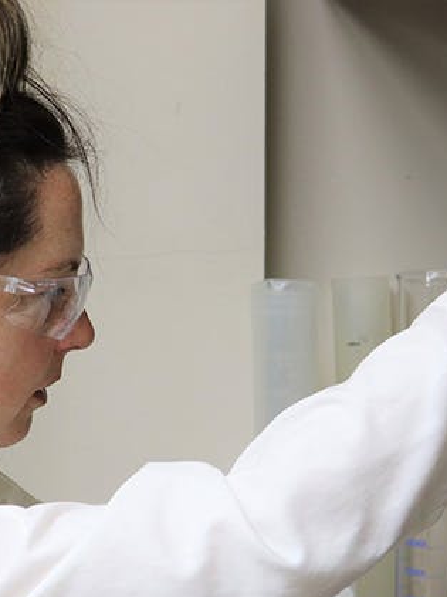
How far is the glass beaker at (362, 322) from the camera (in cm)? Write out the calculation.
Edges: (338, 279), (342, 380)
True size ≈ 14.7 cm
Size in pixels = √((342 - 338)² + (380 - 279)²) = 101 px
Focal length ≈ 1240 px
Depth = focal length · true size / size in pixels = 1240 · 14.7 / 101 = 180.5 cm
